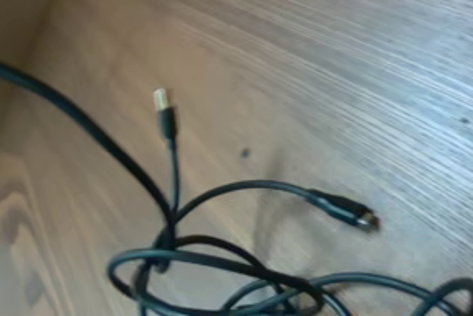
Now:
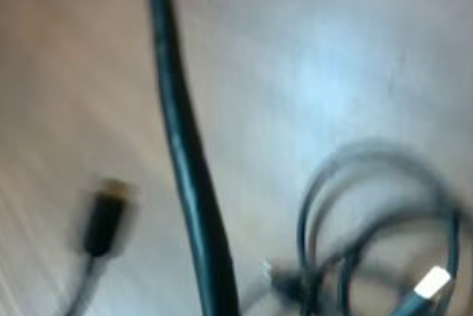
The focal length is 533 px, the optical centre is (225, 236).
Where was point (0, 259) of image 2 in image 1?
[73, 293]
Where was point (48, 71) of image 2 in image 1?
[118, 104]
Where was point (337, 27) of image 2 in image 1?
[402, 46]
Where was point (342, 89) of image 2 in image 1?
[406, 121]
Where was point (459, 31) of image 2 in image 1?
out of view
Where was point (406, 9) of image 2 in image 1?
out of view
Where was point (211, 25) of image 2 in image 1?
[268, 51]
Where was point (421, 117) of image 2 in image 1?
out of view
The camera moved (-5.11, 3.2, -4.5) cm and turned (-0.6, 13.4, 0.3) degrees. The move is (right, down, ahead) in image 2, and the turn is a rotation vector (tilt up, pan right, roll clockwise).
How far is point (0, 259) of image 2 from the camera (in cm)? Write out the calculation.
Match in image 1: (73, 293)
Lens distortion: small
With the camera's turn undone = (73, 293) rotated by (0.6, -13.4, -0.3) degrees = (-74, 294)
Parallax in x = -74 - 0 = -74 px
Pixels from centre = -74 - 225 = -299 px
Depth = (focal length * move right - pixels from centre * move ahead) / parallax = (533 * (-5.11) - (-299) * (-4.5)) / (-74) = (-2723.63 - 1345.5) / (-74) = -4069.13 / (-74) = 55.0 cm
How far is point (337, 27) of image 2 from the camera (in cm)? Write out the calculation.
Match in image 1: (402, 46)
Lens distortion: small
With the camera's turn undone = (402, 46) rotated by (0.6, -13.4, -0.3) degrees = (271, 48)
Parallax in x = 271 - 337 = -66 px
Pixels from centre = 271 - 225 = 46 px
Depth = (focal length * move right - pixels from centre * move ahead) / parallax = (533 * (-5.11) - 46 * (-4.5)) / (-66) = (-2723.63 - (-207)) / (-66) = -2516.63 / (-66) = 38.1 cm
